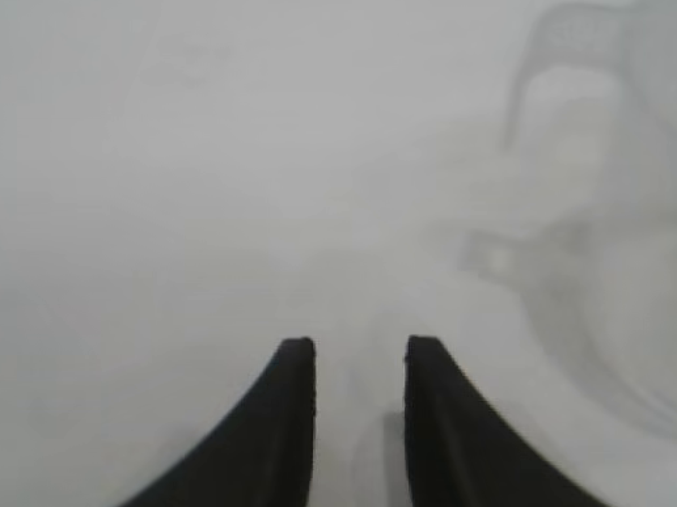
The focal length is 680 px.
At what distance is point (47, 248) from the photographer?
0.203 metres

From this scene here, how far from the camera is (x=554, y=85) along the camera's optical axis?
22.8cm

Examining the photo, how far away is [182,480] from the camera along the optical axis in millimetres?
77

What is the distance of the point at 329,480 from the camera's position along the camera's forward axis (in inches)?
6.11

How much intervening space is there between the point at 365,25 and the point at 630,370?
0.514ft

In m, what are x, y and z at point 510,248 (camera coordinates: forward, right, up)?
(0.189, 0.048, 0.001)

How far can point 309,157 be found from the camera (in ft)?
0.702

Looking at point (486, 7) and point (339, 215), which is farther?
point (486, 7)

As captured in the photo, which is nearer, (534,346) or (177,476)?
(177,476)

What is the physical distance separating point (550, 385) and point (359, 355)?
47 mm

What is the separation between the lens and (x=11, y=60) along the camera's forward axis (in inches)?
10.14

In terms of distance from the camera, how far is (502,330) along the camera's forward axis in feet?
0.571

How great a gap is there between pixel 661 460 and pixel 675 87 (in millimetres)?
130

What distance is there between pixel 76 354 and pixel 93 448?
2.8cm

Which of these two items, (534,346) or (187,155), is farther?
(187,155)

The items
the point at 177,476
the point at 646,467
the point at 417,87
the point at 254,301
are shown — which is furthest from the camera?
the point at 417,87

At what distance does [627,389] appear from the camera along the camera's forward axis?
16.2cm

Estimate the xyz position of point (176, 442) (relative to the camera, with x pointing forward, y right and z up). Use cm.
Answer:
(16.4, -3.8, -4.5)

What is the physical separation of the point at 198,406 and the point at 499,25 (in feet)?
0.573

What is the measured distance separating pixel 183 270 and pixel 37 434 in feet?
0.178

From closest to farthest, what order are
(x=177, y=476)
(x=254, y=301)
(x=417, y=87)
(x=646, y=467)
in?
1. (x=177, y=476)
2. (x=646, y=467)
3. (x=254, y=301)
4. (x=417, y=87)

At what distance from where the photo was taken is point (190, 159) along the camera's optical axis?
216 millimetres

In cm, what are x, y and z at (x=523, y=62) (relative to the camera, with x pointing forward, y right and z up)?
(23.6, 6.5, 6.8)
